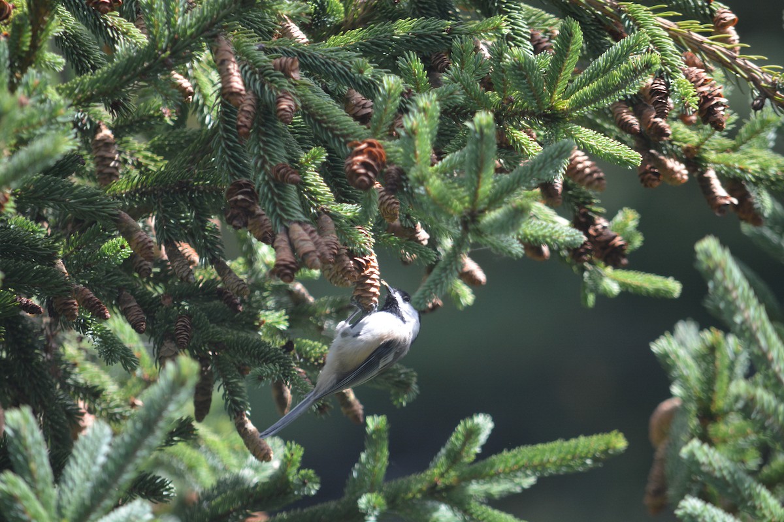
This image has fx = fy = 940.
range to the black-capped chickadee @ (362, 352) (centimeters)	55.2
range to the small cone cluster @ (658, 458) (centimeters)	67.1
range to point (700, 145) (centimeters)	47.8
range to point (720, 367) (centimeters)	53.1
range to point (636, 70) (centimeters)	39.3
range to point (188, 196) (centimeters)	44.1
